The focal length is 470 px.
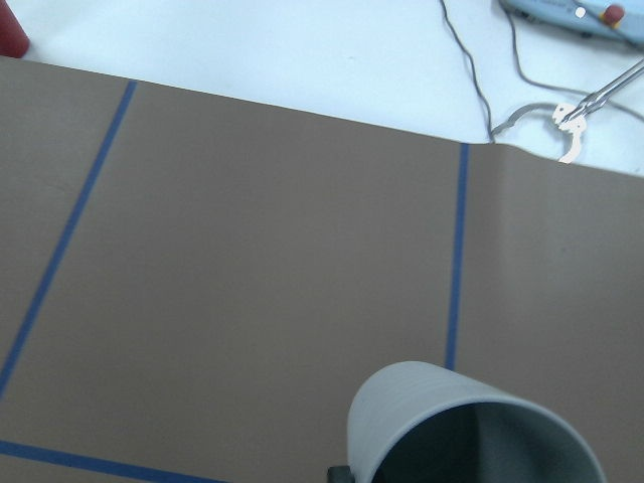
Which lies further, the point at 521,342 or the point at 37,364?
the point at 521,342

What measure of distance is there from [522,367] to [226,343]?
29.2 cm

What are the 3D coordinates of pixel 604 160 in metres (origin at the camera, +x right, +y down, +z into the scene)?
(0.422, -0.125, 0.699)

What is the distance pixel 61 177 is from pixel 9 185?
0.051m

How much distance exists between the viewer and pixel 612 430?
450mm

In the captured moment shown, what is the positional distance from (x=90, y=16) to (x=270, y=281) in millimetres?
542

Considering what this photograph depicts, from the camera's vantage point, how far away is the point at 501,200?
21.00 inches

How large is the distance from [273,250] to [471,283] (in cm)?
21.1

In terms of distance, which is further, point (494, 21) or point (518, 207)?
point (494, 21)

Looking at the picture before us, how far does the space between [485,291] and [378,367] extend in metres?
0.141

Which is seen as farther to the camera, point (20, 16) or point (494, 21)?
point (494, 21)

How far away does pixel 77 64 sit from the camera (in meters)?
0.670

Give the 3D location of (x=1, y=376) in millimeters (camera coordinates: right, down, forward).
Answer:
(-285, 118, 413)

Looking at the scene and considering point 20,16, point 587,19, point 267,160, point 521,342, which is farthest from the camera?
point 587,19

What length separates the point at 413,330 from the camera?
1.535 feet

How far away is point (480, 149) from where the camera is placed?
55.5 centimetres

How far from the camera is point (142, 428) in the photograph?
1.343 ft

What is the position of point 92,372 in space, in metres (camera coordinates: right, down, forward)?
(-0.208, 0.116, 0.423)

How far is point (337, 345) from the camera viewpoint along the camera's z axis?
455mm

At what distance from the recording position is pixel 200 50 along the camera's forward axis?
0.706 meters

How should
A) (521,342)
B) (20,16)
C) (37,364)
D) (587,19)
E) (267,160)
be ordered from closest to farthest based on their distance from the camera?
(37,364)
(521,342)
(267,160)
(20,16)
(587,19)

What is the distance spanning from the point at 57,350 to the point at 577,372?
0.500 metres

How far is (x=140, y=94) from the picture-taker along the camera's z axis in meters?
0.542
